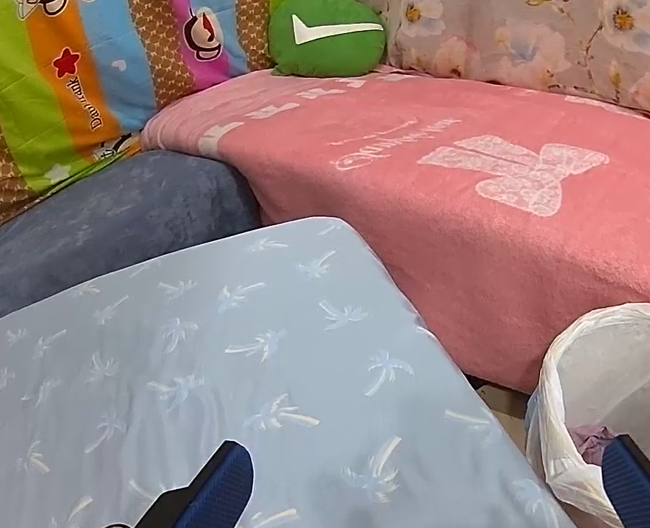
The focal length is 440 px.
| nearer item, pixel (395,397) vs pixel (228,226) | pixel (395,397) |
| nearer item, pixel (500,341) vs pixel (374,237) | pixel (500,341) |
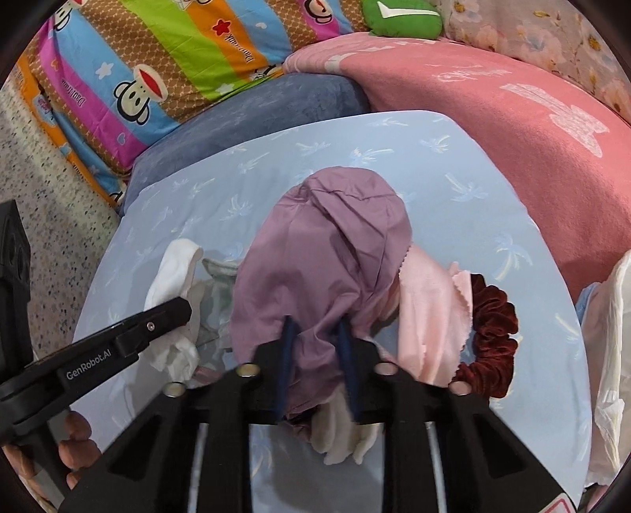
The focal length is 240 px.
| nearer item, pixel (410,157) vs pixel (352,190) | pixel (352,190) |
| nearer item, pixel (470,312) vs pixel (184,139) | pixel (470,312) |
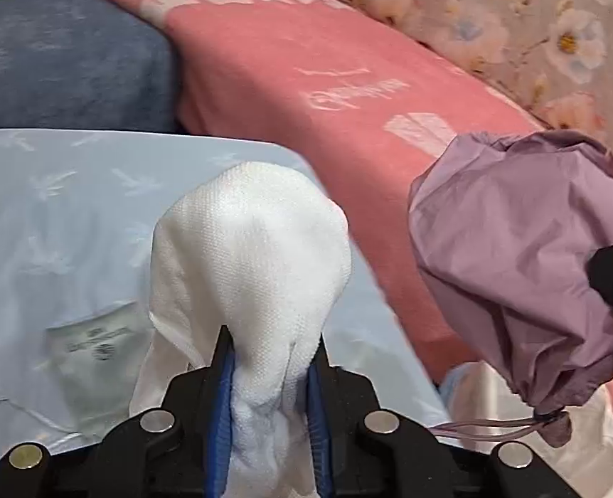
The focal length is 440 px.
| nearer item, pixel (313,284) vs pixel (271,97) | pixel (313,284) |
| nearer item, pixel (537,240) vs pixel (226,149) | pixel (537,240) |
